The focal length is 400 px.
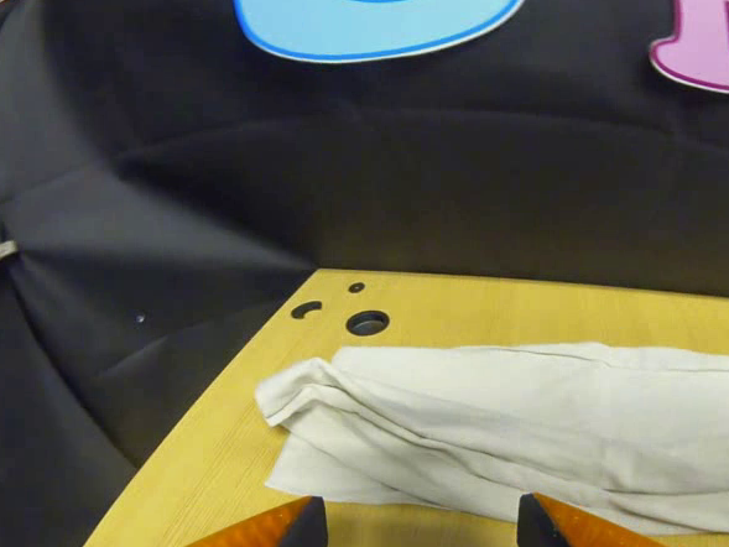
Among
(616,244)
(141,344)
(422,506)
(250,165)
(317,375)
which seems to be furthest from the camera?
(141,344)

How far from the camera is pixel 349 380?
333mm

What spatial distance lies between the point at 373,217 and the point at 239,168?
193 mm

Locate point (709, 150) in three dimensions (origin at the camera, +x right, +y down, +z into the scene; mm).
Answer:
(340, -165, 273)

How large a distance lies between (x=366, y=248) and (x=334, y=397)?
28.9 cm

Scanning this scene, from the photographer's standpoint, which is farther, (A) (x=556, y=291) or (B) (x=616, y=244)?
(A) (x=556, y=291)

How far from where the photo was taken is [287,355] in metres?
0.452

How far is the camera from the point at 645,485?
0.197 metres

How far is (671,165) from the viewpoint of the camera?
307mm

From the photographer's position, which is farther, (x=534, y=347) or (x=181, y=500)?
(x=534, y=347)

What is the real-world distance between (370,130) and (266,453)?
37.8 cm

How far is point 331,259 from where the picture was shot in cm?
61.0

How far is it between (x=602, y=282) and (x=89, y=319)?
2.628ft

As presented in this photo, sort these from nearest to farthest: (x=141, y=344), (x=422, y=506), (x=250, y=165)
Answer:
(x=422, y=506) < (x=250, y=165) < (x=141, y=344)

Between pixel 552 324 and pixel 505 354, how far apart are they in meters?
0.102

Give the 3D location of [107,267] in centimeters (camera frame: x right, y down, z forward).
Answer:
(-42.3, -2.7, 55.3)

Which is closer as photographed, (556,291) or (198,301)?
(556,291)

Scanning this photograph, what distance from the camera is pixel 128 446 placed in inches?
22.89

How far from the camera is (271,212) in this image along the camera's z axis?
550 mm

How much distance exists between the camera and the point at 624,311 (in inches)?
16.73

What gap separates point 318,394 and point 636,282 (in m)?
0.437

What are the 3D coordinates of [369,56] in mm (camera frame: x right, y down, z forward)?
(-4, -239, 329)

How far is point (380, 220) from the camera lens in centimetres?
51.1
